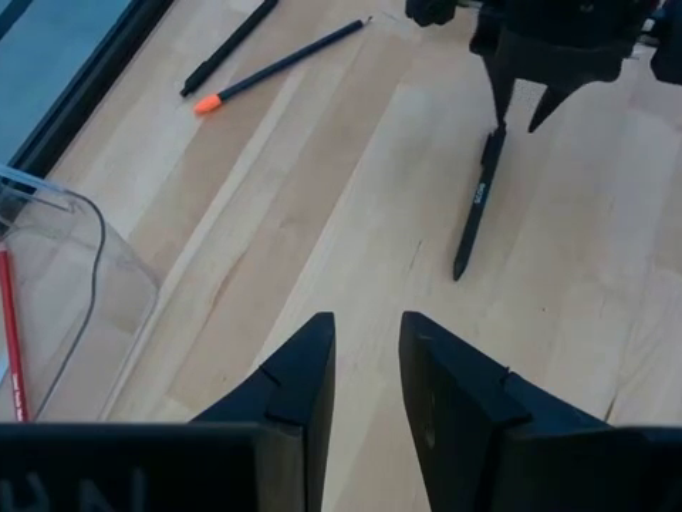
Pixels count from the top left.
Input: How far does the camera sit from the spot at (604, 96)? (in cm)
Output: ~40.6 cm
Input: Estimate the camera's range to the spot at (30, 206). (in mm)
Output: ~380 mm
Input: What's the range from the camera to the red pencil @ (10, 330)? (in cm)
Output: ~33.9 cm
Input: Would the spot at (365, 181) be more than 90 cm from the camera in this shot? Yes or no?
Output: No
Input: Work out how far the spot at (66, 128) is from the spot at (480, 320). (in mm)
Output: ~385 mm
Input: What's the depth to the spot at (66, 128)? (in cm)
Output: ~39.6 cm
